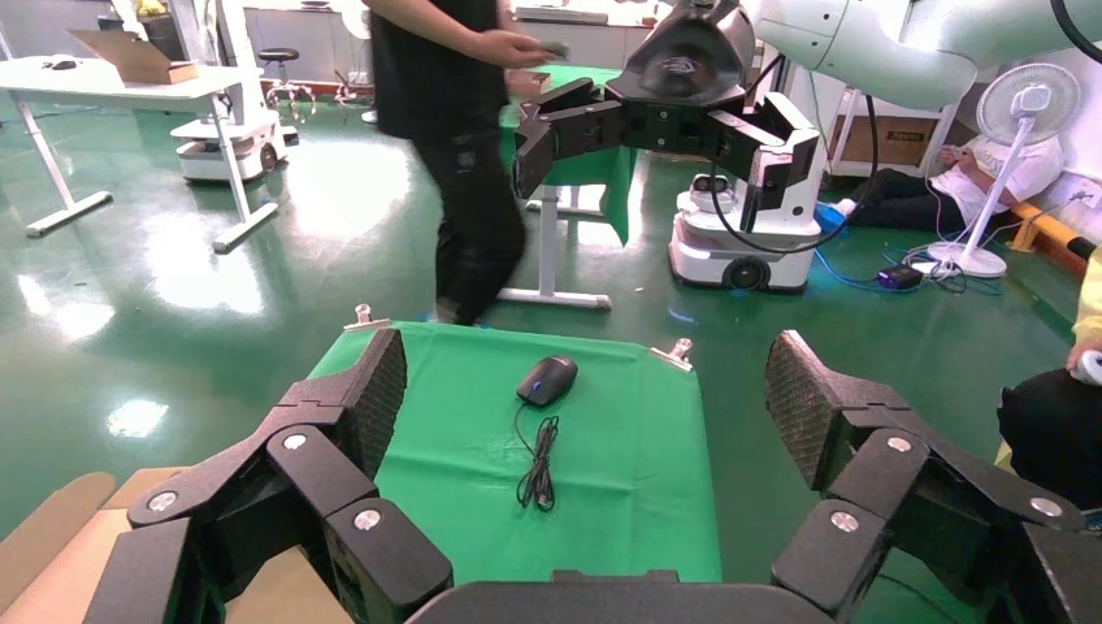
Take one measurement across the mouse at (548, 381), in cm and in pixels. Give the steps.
Real size ≈ 9.4 cm
Endpoints: (530, 405), (567, 358)
Size in pixels = √((567 - 530)² + (405 - 358)²) = 60 px
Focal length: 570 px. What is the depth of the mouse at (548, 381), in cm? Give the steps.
Depth = focal length × real size / size in pixels = 570 × 9.4 / 60 = 89.3 cm
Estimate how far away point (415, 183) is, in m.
3.504
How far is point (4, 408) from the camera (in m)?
1.762
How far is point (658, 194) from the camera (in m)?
3.486
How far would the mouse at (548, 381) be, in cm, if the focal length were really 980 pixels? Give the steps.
Depth = focal length × real size / size in pixels = 980 × 9.4 / 60 = 153.5 cm
